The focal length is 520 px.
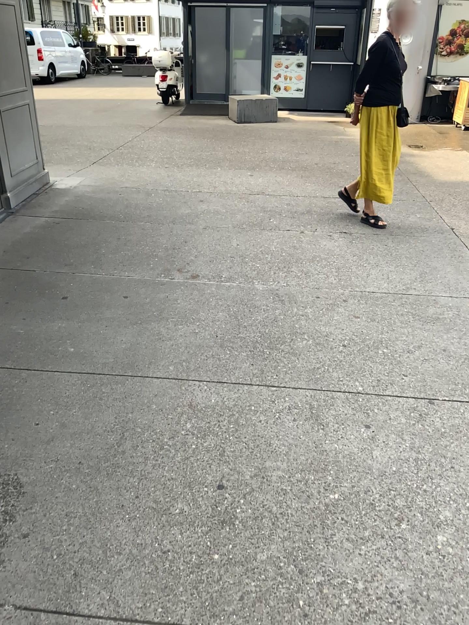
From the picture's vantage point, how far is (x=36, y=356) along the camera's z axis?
2.59m

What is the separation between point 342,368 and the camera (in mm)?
2523

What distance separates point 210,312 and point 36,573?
1736mm

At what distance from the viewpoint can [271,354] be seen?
2.63 m

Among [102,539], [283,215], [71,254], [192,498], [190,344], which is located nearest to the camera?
[102,539]

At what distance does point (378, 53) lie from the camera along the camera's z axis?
12.9 ft

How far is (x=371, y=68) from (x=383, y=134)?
497mm

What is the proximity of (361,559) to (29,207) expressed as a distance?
4272 millimetres

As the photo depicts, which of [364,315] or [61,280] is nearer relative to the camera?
[364,315]

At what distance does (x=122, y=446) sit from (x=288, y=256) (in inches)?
87.4

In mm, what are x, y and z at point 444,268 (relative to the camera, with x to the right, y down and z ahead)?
(1495, -263, 3691)

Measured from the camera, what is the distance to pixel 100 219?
4516 mm

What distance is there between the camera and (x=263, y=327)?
114 inches

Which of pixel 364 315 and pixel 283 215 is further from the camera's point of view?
pixel 283 215

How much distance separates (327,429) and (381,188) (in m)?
2.73

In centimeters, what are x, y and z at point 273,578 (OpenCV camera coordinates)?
(12, 80, 152)

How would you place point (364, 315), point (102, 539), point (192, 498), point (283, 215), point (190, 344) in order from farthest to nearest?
point (283, 215) → point (364, 315) → point (190, 344) → point (192, 498) → point (102, 539)

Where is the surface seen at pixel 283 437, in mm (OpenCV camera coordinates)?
(199, 524, 2078)

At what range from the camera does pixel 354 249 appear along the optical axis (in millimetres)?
4012

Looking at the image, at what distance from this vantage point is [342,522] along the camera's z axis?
5.58 ft

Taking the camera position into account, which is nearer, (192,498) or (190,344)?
(192,498)

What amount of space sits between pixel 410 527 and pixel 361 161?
324 centimetres

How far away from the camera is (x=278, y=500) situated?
70.0 inches
